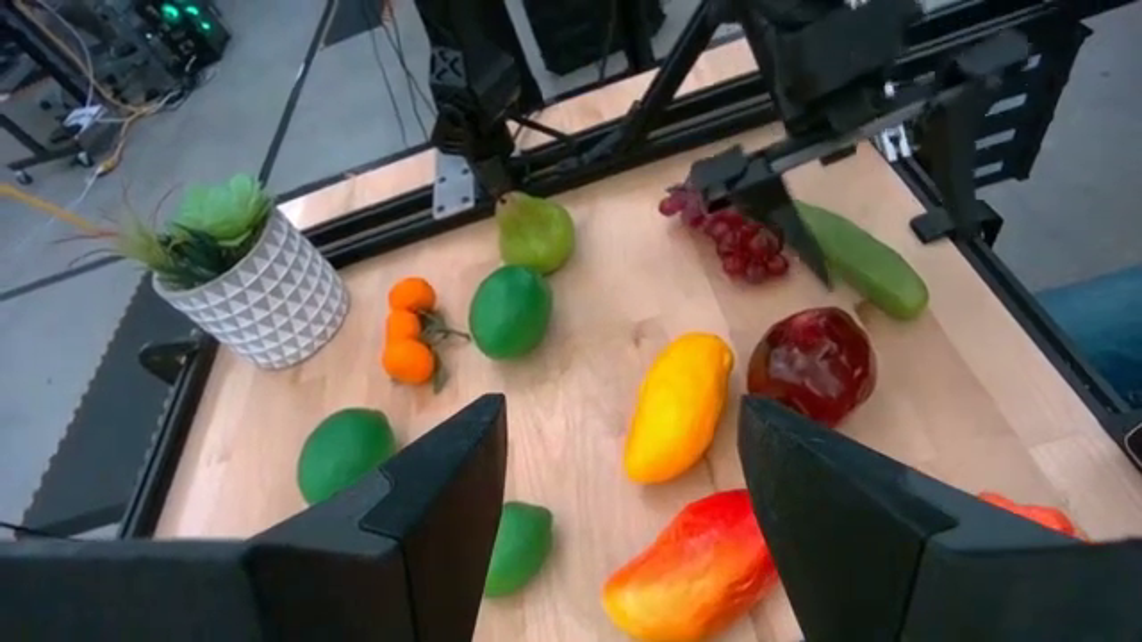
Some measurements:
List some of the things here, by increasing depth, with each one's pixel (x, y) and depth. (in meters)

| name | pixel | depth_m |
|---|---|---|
| red pepper | [712, 562] | 0.311 |
| red pepper | [819, 364] | 0.344 |
| yellow mango | [684, 393] | 0.383 |
| green lime | [347, 444] | 0.434 |
| green succulent plant | [213, 229] | 0.500 |
| green pear | [537, 234] | 0.523 |
| white textured plant pot | [279, 305] | 0.544 |

